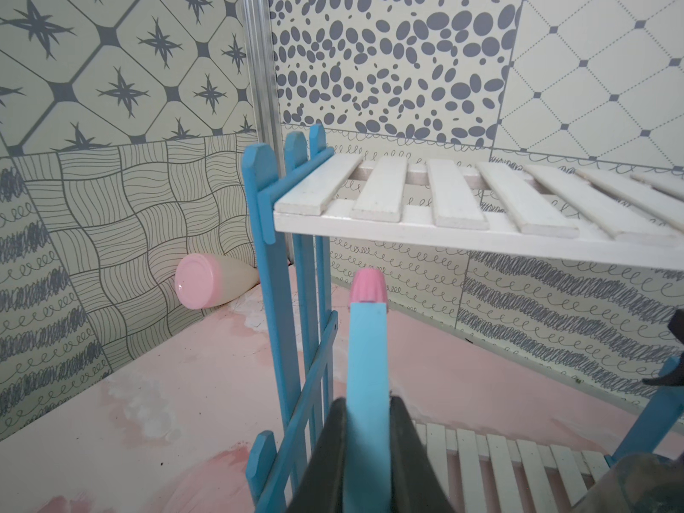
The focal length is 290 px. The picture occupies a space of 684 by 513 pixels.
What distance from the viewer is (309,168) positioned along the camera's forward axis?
156 millimetres

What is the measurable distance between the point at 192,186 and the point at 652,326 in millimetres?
651

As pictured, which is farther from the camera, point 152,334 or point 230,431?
point 152,334

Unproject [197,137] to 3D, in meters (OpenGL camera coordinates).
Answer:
(-0.224, 0.174, -0.467)

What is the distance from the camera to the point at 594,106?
272 millimetres

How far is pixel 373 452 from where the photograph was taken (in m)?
0.08

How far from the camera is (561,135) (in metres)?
0.30

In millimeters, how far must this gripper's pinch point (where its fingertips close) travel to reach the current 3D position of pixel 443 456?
245

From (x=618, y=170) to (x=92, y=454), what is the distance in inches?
24.11

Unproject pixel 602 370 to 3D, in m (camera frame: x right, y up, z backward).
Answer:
(0.348, -0.142, -0.358)

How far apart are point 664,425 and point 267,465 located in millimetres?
311

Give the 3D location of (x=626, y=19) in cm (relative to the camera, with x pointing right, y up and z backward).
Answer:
(26.2, 20.2, -23.8)

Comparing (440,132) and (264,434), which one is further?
(440,132)

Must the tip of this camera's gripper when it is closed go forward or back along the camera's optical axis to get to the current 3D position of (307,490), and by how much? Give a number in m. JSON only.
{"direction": "back", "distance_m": 0.034}

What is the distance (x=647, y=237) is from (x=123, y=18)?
1.723 ft

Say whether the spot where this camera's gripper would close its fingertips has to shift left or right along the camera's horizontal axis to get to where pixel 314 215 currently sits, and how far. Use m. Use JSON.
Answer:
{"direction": "left", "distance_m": 0.019}

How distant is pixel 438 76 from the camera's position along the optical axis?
0.35 metres

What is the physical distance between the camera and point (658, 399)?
8.65 inches

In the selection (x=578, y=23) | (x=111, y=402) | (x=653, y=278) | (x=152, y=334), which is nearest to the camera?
(x=578, y=23)

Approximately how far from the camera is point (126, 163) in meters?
0.40

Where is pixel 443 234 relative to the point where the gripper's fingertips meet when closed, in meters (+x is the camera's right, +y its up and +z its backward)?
(0.030, 0.057, -0.009)

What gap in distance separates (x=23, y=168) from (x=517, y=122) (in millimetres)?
547

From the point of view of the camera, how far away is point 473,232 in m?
0.10

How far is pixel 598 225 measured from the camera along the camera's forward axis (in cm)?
10.1

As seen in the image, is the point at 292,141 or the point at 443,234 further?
the point at 292,141

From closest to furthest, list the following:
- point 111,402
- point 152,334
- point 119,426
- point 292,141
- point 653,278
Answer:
point 292,141
point 653,278
point 119,426
point 111,402
point 152,334

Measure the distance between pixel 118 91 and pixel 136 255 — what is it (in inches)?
7.94
